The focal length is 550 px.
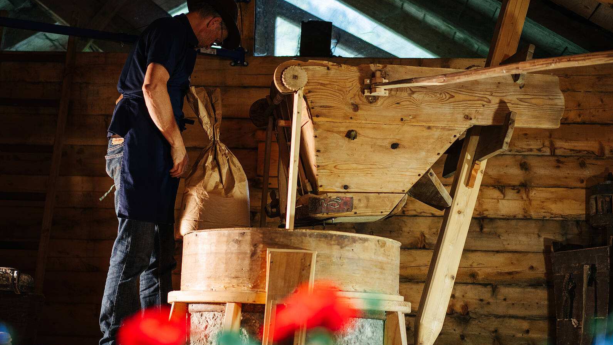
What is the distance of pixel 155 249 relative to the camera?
291 cm

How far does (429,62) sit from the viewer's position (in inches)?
159

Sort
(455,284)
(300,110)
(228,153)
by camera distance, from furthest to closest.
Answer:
1. (455,284)
2. (228,153)
3. (300,110)

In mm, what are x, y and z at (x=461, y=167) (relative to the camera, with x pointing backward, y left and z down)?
(-3071, -857, -28)

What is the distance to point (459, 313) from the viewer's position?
3.82 meters

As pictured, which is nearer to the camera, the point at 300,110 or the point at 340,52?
the point at 300,110

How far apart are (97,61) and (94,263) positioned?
1537mm

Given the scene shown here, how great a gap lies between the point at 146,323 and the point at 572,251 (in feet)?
8.93

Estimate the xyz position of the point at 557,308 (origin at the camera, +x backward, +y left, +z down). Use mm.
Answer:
(-3647, -1648, 893)

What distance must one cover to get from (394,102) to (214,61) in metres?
1.78

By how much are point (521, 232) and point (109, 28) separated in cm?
345

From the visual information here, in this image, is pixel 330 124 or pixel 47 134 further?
pixel 47 134

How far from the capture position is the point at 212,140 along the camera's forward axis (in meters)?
3.15

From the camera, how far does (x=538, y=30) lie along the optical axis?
4170mm

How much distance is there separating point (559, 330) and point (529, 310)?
23cm

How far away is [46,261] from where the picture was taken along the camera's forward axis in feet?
12.3

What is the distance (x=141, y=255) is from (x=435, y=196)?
159 cm

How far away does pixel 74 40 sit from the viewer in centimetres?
407

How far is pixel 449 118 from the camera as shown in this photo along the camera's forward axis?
9.48 feet

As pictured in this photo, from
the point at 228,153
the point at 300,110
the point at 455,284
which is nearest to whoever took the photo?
the point at 300,110

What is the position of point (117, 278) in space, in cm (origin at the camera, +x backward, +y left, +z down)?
(-262, 91, 51)

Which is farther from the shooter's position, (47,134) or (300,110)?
(47,134)

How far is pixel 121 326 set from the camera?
2.60 metres
